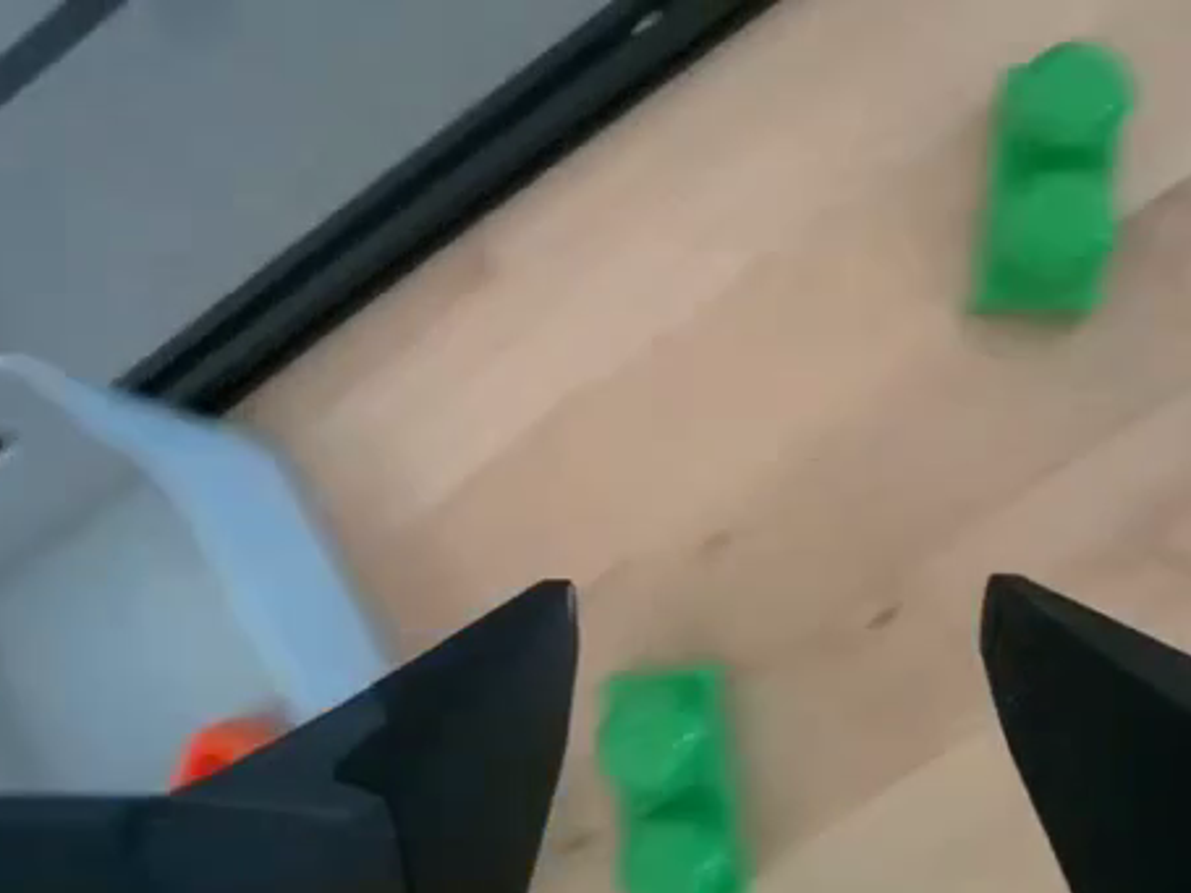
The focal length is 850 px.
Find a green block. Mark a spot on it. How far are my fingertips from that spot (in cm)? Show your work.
Where the fingertips would meet: pixel (779, 628), depth ≈ 11.0 cm
Green block: pixel (668, 745), depth ≈ 20.8 cm
Forward = object depth - fingertip depth = 20.8 - 11.0 = 9.8 cm
Right of the fingertips ≈ -1.8 cm
Down from the fingertips ≈ 4.6 cm
Straight-line distance = √(forward² + right² + down²) = √(9.8² + (-1.8)² + 4.6²) = 11.0 cm
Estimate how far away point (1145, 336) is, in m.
0.23
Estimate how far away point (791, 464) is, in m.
0.24
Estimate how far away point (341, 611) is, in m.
0.23
